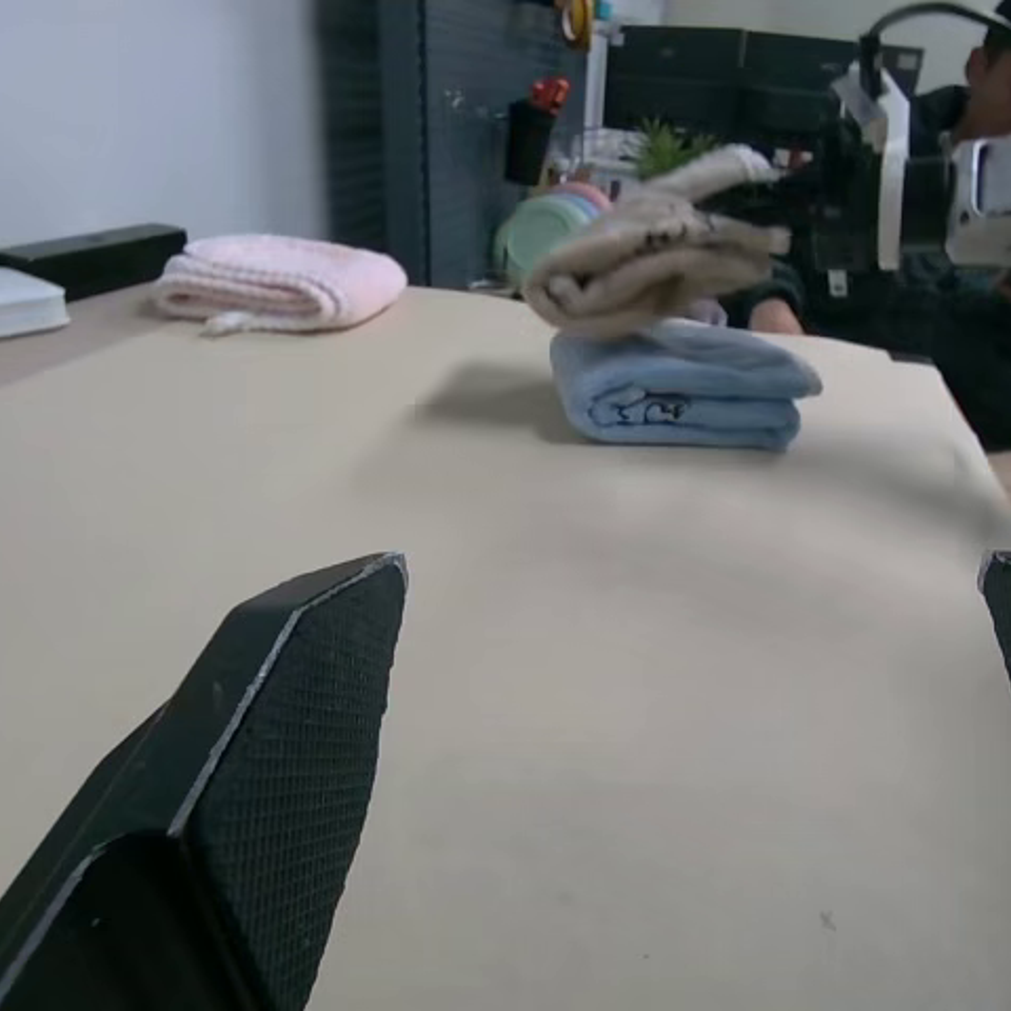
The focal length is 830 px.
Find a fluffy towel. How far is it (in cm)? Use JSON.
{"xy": [241, 283], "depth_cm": 61.9}
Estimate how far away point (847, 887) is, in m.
0.22
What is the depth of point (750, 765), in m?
0.25
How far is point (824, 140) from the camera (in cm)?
43.5
